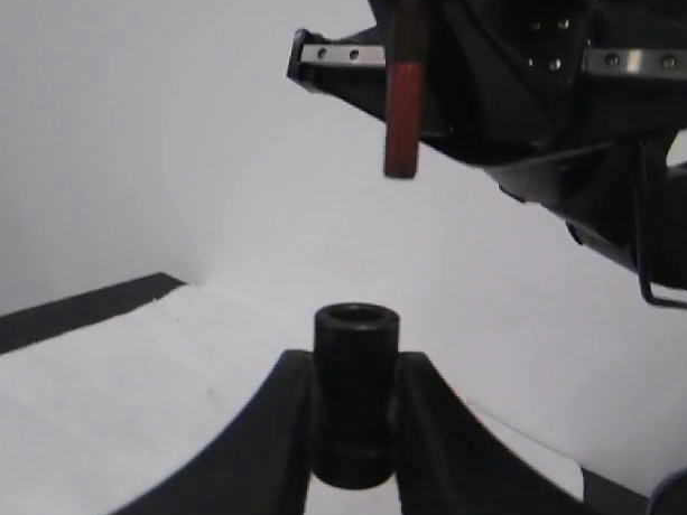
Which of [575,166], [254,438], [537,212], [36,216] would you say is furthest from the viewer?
[36,216]

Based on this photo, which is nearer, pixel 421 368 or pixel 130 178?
pixel 421 368

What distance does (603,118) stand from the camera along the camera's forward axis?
16.6cm

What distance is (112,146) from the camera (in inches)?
32.40

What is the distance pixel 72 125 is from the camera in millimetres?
846

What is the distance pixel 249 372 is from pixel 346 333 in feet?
1.905

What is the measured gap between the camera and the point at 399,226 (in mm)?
669

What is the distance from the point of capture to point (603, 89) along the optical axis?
16.6 cm

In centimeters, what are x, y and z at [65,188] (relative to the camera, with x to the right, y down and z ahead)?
(-44.1, -11.0, 88.1)

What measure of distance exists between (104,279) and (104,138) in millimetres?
225

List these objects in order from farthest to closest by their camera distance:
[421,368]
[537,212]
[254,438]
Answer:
[537,212], [421,368], [254,438]

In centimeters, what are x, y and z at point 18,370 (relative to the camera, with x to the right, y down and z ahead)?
(-32.4, 11.2, 56.1)

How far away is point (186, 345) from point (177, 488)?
0.628 metres

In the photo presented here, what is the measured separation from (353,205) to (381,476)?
589 mm

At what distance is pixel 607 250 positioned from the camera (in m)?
0.290

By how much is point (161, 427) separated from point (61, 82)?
0.578 meters

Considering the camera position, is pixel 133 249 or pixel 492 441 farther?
pixel 133 249

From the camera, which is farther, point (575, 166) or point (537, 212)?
point (537, 212)

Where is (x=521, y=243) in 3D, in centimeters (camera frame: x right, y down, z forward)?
(19.8, -1.6, 61.6)

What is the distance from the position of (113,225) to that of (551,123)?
0.816 metres

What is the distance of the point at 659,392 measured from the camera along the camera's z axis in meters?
0.597

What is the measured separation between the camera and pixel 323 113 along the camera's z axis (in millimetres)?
674

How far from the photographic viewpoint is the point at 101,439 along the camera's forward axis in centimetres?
50.3
